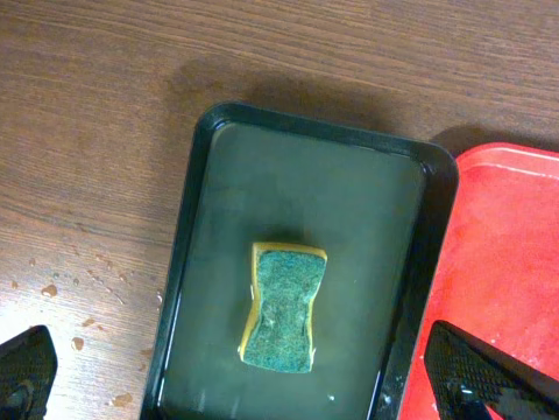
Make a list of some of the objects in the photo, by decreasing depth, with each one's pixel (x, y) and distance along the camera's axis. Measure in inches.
black tray: [380, 205]; 11.9 in
green sponge: [287, 278]; 11.1 in

